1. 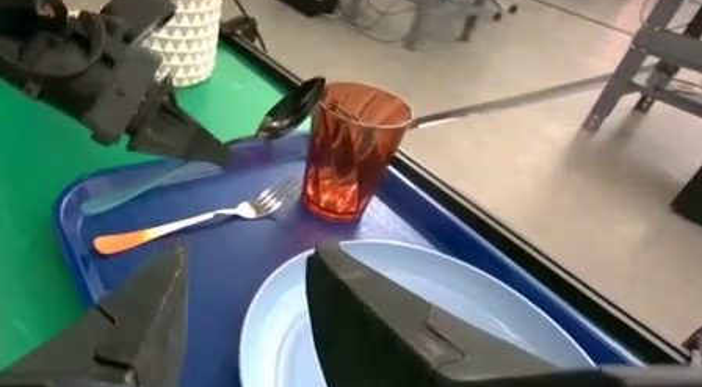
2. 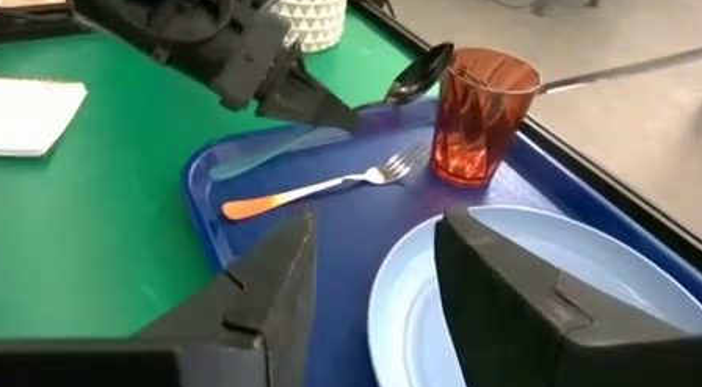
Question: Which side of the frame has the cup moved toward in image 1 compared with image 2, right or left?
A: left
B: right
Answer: A

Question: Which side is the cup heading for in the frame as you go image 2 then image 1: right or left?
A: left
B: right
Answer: A

